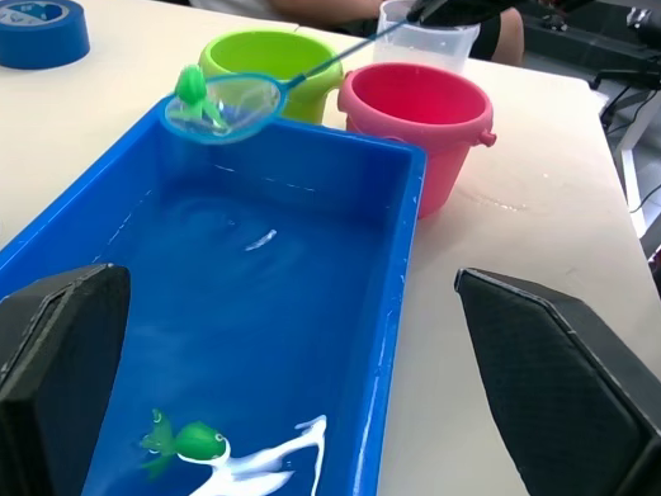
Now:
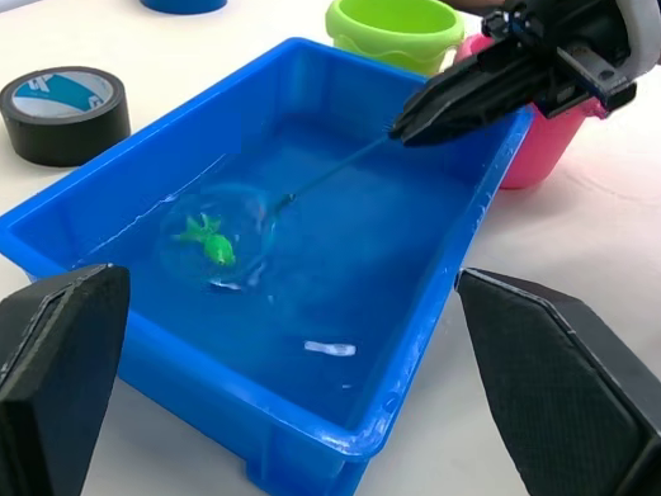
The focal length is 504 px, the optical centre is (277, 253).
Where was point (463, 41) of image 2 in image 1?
[343, 78]
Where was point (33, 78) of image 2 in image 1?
out of view
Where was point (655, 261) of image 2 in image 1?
[558, 272]
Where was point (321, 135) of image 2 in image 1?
[216, 192]
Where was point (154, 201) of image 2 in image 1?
hidden
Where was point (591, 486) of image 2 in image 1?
on the gripper
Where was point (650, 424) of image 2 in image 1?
on the gripper
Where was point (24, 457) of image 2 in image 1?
on the gripper
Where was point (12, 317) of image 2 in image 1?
on the gripper
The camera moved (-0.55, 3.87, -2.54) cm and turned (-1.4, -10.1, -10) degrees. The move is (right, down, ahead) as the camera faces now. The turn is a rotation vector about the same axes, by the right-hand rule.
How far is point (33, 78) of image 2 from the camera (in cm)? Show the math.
Same point in image 1: out of view, so can't triangulate
Estimated depth ≈ 36.8 cm
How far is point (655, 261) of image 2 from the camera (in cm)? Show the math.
Same point in image 1: (558, 272)
Lens distortion: too large to triangulate
Estimated depth ≈ 33.6 cm
